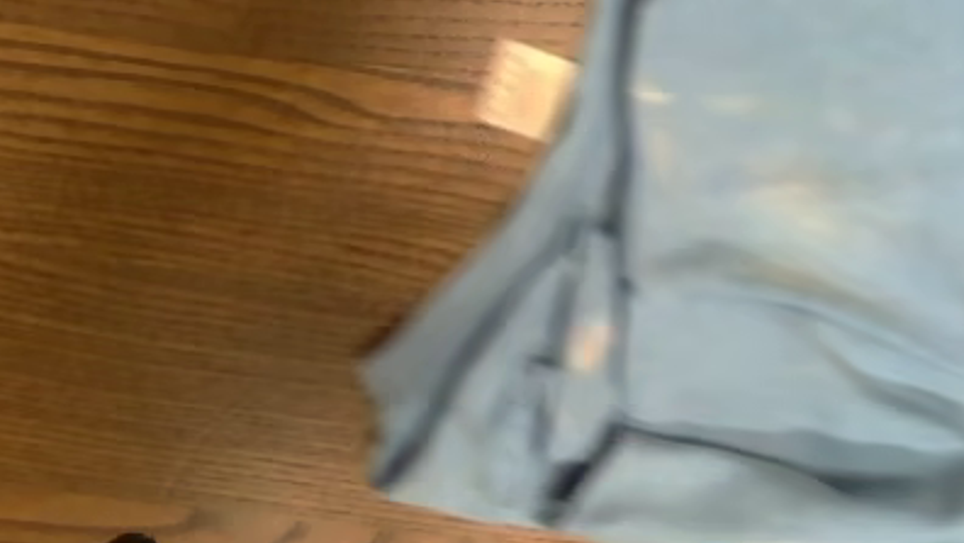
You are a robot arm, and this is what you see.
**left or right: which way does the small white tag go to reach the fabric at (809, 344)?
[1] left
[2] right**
2

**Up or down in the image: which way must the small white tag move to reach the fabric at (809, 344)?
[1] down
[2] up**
1

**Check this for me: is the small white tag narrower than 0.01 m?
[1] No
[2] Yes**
1

